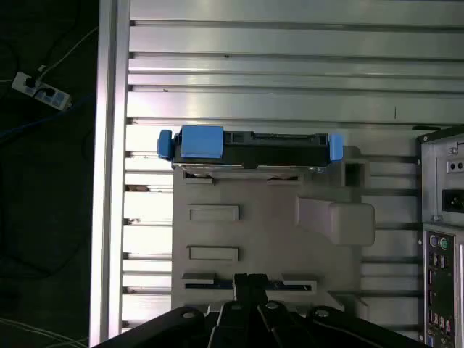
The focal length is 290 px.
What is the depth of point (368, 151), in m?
0.341
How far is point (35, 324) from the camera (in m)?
1.154
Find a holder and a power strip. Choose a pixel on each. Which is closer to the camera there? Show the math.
Holder: at (290, 240), depth ≈ 33.0 cm
Power strip: at (40, 87), depth ≈ 114.7 cm
Depths: 33.0 < 114.7
Closer to the camera: holder
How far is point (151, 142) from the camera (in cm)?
34.2
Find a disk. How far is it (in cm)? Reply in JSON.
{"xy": [250, 148], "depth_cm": 18.5}
